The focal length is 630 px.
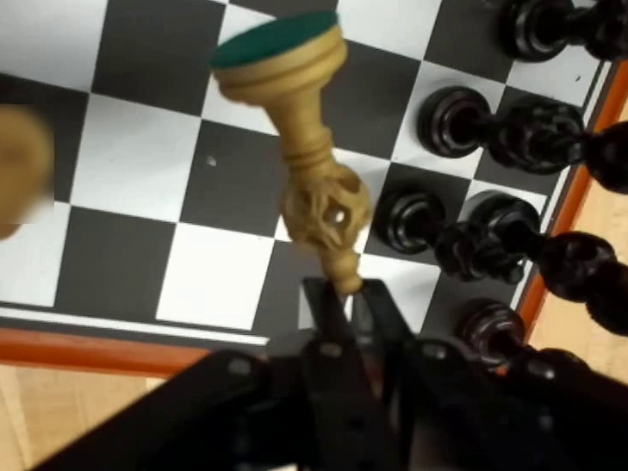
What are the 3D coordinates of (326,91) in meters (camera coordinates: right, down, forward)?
(0.004, -0.054, 0.240)

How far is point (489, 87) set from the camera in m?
0.265

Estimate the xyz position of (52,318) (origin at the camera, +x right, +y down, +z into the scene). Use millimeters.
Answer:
(-97, 31, 225)

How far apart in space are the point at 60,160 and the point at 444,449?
0.529ft

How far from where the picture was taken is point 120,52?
0.207 metres

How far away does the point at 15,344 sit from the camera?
0.745 feet

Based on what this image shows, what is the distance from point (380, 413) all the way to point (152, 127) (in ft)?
0.497

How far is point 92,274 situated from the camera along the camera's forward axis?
0.226 m

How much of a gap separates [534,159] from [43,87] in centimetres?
16.2

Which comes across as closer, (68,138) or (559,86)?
(68,138)

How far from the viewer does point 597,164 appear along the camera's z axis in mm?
237

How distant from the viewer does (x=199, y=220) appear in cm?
23.6

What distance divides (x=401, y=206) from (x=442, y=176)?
0.026 metres

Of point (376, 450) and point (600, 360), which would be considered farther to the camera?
point (600, 360)

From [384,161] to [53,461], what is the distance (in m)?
0.193

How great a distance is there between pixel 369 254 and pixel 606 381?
15.0 centimetres

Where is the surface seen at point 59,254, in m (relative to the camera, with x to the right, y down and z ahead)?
(-0.092, 0.007, 0.219)

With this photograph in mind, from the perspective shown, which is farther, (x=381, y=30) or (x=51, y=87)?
(x=381, y=30)

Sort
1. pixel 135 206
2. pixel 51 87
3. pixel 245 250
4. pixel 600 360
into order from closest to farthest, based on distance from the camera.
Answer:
1. pixel 51 87
2. pixel 135 206
3. pixel 245 250
4. pixel 600 360

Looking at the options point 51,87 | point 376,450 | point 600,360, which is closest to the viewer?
point 376,450

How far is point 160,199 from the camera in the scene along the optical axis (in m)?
0.228

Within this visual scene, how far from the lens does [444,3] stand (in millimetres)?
247

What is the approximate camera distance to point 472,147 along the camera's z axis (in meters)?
0.255
